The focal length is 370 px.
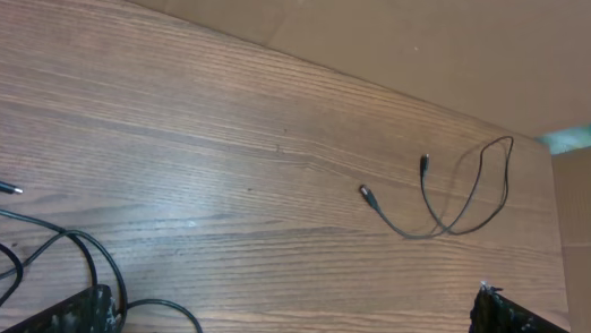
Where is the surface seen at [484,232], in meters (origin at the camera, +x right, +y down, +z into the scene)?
(0.364, 0.128, 0.701)

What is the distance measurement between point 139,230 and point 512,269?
690 mm

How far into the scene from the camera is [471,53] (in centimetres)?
55.0

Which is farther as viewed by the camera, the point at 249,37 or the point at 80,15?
the point at 249,37

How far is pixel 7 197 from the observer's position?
0.376 m

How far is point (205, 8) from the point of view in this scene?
0.489m

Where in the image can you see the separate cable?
[448, 229]

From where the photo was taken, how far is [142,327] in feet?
1.328

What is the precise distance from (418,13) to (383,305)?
0.420 meters

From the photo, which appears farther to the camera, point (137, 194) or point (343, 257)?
point (343, 257)

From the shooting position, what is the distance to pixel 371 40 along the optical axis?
21.06 inches

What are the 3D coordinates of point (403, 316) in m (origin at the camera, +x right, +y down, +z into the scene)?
(0.171, 0.237, 0.571)

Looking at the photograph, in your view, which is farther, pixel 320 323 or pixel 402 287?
pixel 402 287

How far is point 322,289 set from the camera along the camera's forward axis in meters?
0.517

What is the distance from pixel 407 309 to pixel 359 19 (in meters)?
0.442

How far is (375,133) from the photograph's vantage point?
625 millimetres

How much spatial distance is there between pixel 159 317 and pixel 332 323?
235mm

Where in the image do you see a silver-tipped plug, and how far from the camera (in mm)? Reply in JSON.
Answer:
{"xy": [9, 186], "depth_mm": 378}

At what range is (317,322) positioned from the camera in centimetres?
50.3
